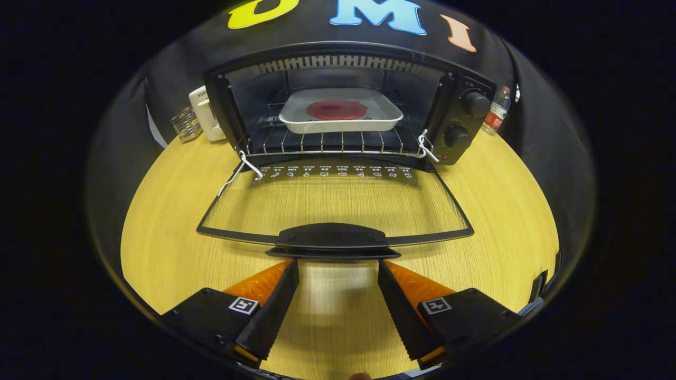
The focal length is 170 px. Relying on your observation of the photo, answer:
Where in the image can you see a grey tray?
(385, 113)

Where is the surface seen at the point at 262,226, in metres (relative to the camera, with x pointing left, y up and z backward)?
(0.089, -0.037, -0.177)

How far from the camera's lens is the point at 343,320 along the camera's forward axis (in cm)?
12.5

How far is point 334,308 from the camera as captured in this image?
132 millimetres

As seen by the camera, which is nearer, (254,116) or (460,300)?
(460,300)

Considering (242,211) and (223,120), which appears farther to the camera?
(242,211)

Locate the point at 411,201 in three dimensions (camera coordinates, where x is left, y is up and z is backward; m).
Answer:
(-0.085, -0.007, -0.204)

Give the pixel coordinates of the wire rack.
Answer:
(338, 142)

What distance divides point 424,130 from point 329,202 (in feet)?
0.520

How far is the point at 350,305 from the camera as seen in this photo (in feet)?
0.442

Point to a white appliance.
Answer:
(206, 113)

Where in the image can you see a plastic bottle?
[497,112]

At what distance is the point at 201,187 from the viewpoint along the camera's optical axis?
212mm

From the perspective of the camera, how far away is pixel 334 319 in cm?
12.6

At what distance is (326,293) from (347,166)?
0.568 feet

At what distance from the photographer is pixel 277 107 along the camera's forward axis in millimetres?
255

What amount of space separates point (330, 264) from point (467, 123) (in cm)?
24.9

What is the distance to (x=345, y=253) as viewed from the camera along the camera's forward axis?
135 millimetres

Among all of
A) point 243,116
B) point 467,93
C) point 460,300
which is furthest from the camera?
point 243,116

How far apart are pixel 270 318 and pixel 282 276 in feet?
0.152

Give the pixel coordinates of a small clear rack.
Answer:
[186,125]

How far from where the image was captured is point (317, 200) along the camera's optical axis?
201 millimetres

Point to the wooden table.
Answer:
(169, 221)
